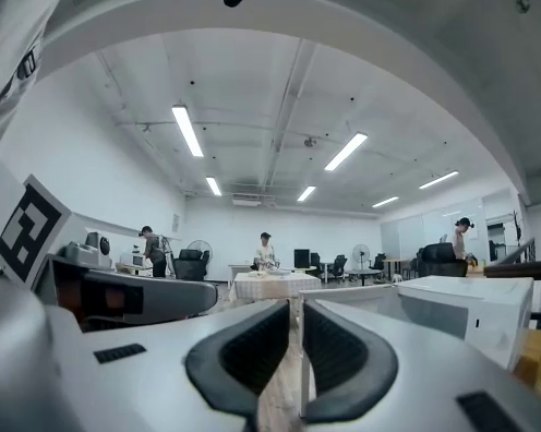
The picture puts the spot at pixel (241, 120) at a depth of 8.4 ft.
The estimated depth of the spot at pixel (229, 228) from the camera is 16.6 ft.
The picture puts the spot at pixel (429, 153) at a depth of 7.9 ft.
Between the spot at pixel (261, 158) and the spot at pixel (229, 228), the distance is 8.0 ft.
